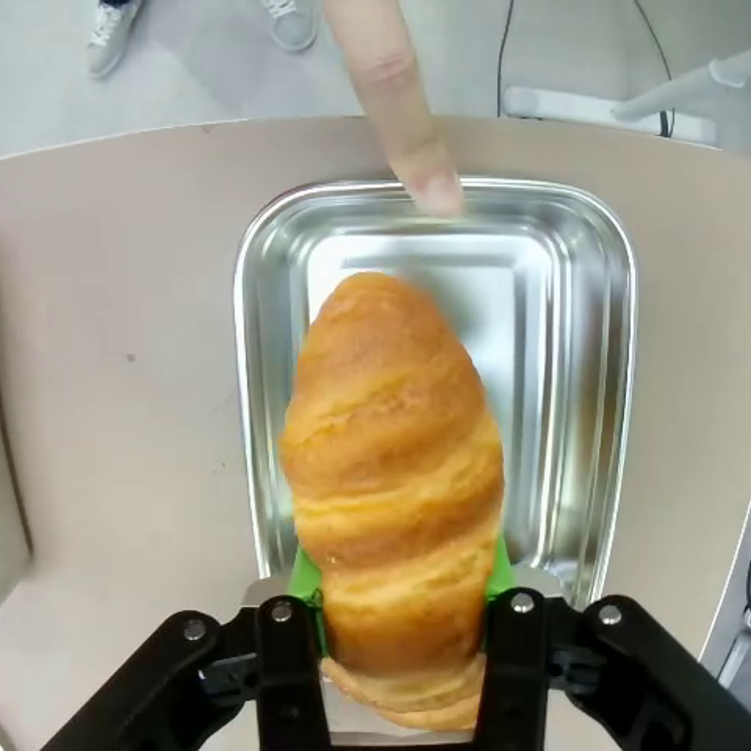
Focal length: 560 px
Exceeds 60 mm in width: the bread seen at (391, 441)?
No.

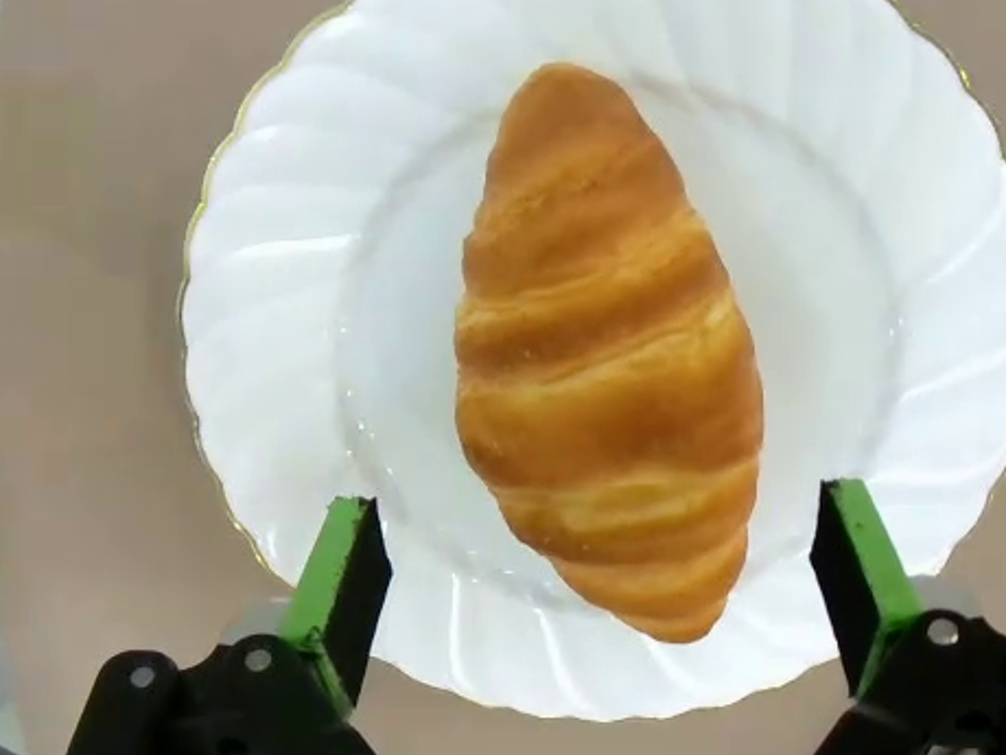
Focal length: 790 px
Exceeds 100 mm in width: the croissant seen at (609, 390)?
No.

